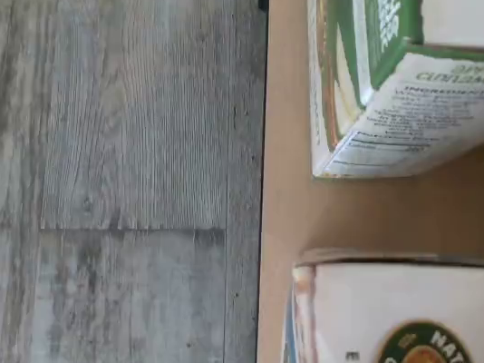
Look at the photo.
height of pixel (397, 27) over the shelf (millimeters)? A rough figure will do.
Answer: About 198 millimeters
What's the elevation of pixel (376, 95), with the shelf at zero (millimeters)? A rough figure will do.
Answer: About 166 millimeters
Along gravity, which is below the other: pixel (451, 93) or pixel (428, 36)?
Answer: Pixel (451, 93)
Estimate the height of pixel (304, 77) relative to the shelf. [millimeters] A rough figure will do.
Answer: About 0 millimeters
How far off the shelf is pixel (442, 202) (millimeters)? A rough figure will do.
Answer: About 0 millimeters
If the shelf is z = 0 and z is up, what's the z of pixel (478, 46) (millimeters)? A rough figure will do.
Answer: About 201 millimeters
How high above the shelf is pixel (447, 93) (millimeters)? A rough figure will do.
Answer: About 172 millimeters
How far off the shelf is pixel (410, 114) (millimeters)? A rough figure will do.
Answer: About 151 millimeters
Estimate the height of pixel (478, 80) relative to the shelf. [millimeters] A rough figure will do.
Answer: About 184 millimeters
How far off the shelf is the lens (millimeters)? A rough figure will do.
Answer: About 321 millimeters
